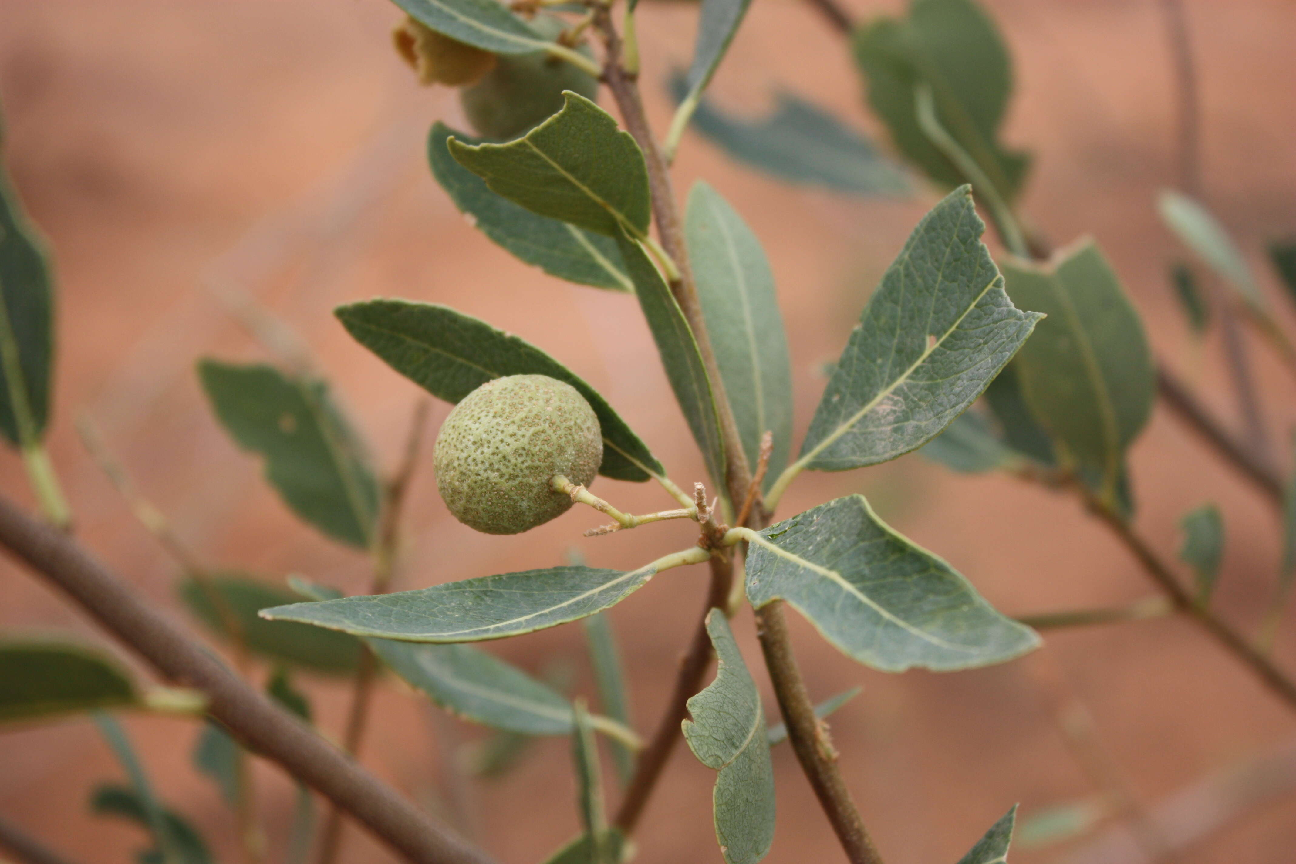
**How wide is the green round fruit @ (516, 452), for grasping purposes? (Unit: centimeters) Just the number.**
2.0

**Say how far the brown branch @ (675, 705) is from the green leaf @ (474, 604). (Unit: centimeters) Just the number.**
4.0

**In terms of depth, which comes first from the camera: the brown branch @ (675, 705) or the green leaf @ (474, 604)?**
green leaf

